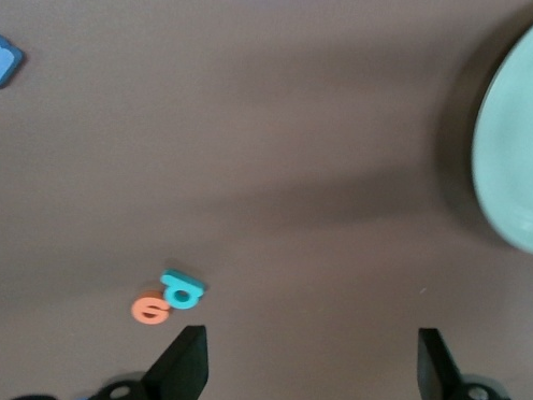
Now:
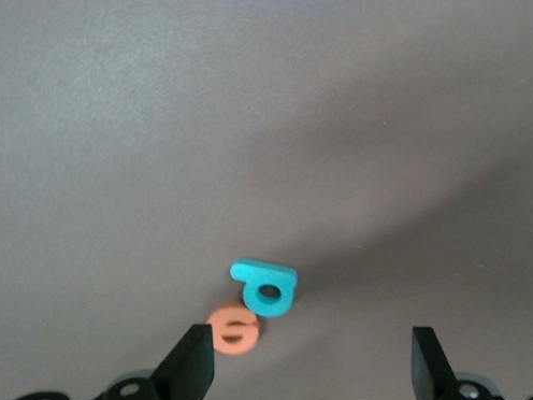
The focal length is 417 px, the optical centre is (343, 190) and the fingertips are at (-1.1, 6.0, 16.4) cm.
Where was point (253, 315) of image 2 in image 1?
[167, 305]
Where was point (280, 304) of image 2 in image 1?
[187, 303]
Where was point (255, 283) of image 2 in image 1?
[175, 288]
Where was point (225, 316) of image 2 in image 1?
[148, 302]
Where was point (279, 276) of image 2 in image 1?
[192, 288]
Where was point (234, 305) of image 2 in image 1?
[157, 297]
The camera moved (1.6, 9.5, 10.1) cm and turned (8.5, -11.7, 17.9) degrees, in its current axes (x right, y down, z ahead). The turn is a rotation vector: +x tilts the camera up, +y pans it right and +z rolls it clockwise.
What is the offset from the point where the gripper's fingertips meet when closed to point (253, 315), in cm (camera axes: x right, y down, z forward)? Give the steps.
Match in image 1: (167, 305)
Lens distortion: small
Corrected for the turn = (167, 305) rotated by (-8.5, 11.7, -17.9) degrees = (305, 403)
Shift in y = 403 − 315 = 88 px
Pixels from centre = 403 − 190 = 213 px
Depth = (focal length × move down − pixels from centre × move ahead) ÷ shift = (417 × 9.5 − 213 × 10.1) ÷ 88 = (3961.5 − 2151.3) ÷ 88 = 1810.2 ÷ 88 = 20.6 cm
Right of the camera = (x − centre x) × depth ÷ focal length = (253 − 343) × 20.6 ÷ 417 = -4.4 cm
Down from the camera = (y − centre y) × depth ÷ focal length = (315 − 190) × 20.6 ÷ 417 = 6.2 cm
From the fingertips = (right, down, depth) − fingertips = (-4.4, 6.2, 20.6) − (-1.1, 6.0, 16.4) = (-3.3, 0.2, 4.2) cm
Between the fingers? no
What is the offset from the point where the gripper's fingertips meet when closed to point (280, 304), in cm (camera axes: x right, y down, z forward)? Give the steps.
Match in image 1: (187, 303)
Lens distortion: small
Corrected for the turn = (187, 303) rotated by (-8.5, 11.7, -17.9) degrees = (323, 396)
Shift in y = 396 − 304 = 92 px
Pixels from centre = 396 − 190 = 206 px
Depth = (focal length × move down − pixels from centre × move ahead) ÷ shift = (417 × 9.5 − 206 × 10.1) ÷ 92 = (3961.5 − 2080.6) ÷ 92 = 1880.9 ÷ 92 = 20.4 cm
Right of the camera = (x − centre x) × depth ÷ focal length = (280 − 343) × 20.4 ÷ 417 = -3.1 cm
Down from the camera = (y − centre y) × depth ÷ focal length = (304 − 190) × 20.4 ÷ 417 = 5.6 cm
From the fingertips = (right, down, depth) − fingertips = (-3.1, 5.6, 20.4) − (-1.1, 6.0, 16.4) = (-2.0, -0.4, 4.0) cm
Between the fingers? no
